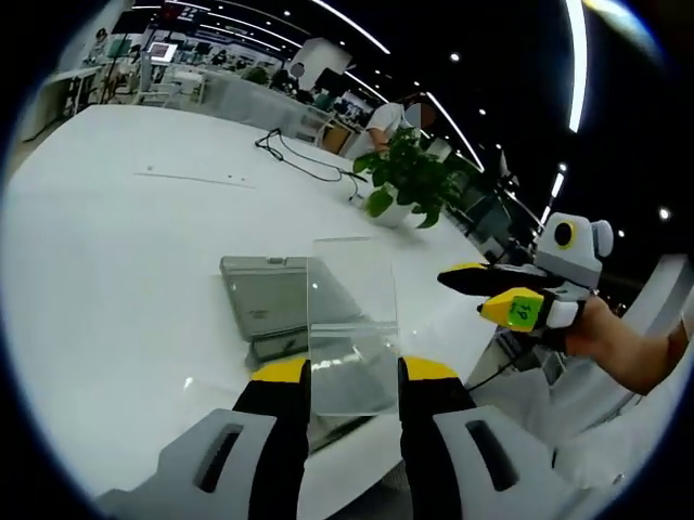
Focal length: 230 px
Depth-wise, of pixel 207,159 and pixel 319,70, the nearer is pixel 207,159.
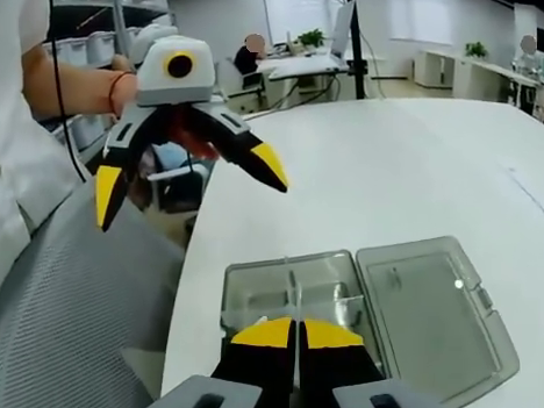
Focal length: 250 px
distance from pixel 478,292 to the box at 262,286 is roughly 0.21 m
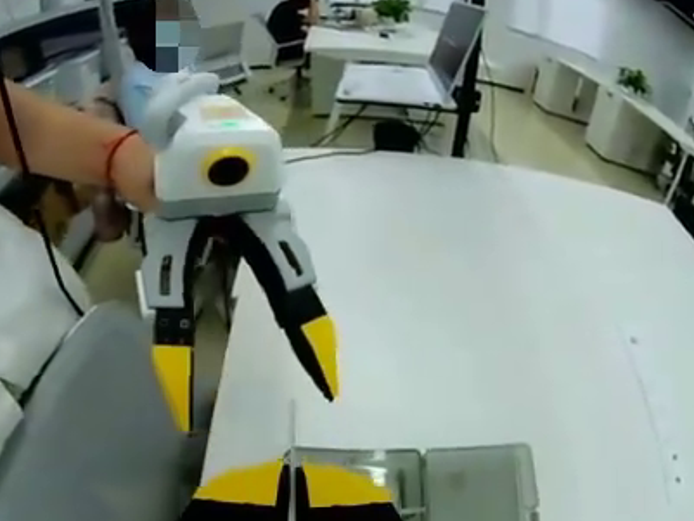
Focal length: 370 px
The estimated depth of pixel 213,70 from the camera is 2.29 m.
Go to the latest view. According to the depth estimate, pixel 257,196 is 0.21 m from the camera.
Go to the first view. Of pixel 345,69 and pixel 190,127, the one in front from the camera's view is pixel 190,127.
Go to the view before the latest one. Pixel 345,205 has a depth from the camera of 0.33 m.
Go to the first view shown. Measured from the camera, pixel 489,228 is 4.45 m away.
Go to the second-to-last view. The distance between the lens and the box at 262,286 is 0.23 m.
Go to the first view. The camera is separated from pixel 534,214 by 3.96 m.
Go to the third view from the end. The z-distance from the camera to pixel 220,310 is 0.23 m.
